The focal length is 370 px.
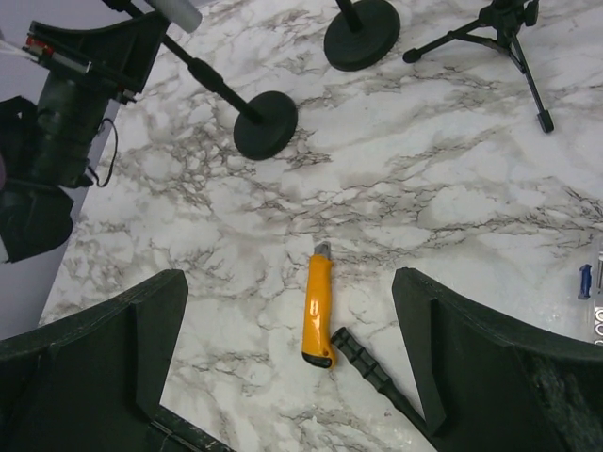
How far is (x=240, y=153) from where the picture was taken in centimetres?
55.9

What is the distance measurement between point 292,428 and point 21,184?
380mm

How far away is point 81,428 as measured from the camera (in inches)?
3.10

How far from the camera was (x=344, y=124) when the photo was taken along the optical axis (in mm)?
493

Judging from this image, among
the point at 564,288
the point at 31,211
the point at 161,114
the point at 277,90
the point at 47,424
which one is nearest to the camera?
the point at 47,424

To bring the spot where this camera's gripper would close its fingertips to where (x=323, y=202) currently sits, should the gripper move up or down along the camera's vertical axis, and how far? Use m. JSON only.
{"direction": "up", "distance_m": 0.052}

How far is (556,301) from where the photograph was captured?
12.88 inches

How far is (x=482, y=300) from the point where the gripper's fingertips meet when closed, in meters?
0.279

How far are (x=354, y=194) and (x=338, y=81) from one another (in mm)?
177

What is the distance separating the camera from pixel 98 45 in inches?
13.86

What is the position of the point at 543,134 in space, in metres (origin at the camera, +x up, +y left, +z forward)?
(0.095, -0.242, 0.371)

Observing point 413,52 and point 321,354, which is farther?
point 413,52

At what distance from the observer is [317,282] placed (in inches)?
16.83

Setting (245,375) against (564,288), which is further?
(245,375)

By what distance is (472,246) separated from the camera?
0.374 meters

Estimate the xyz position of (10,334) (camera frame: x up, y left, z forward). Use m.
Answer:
(-0.209, 0.575, 0.717)

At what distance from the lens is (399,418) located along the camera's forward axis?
36.2 cm

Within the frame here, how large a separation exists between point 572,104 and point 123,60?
0.450m

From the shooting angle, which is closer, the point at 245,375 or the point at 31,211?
the point at 31,211

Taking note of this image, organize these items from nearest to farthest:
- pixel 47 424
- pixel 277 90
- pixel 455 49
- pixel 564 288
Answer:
pixel 47 424 < pixel 564 288 < pixel 455 49 < pixel 277 90

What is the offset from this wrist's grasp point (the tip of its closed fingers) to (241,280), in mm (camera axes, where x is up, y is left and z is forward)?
(-51, 79, 355)

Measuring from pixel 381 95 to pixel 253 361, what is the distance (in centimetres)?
37.5

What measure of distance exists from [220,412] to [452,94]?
480 millimetres

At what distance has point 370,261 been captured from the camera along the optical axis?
1.386ft

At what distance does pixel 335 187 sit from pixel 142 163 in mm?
414

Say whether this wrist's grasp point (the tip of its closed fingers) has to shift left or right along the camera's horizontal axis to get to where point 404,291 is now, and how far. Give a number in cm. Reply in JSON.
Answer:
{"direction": "right", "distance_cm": 4.3}

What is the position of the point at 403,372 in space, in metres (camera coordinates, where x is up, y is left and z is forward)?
(-0.146, -0.101, 0.372)
